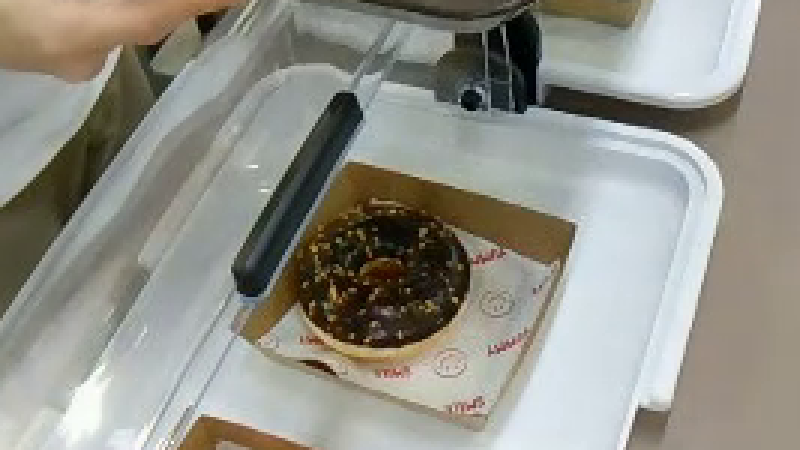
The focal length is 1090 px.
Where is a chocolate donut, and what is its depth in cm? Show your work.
Location: (385, 274)
Endpoints: (316, 328), (448, 229)
Size in pixels = √((448 - 316)² + (328 - 229)²) = 165 px
True size ≈ 9.1 cm
Distance from the camera = focal length × true size / size in pixels = 1090 × 9.1 / 165 = 60.1 cm
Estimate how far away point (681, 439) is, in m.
0.525
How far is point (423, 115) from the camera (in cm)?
66.3
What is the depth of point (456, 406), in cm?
53.4
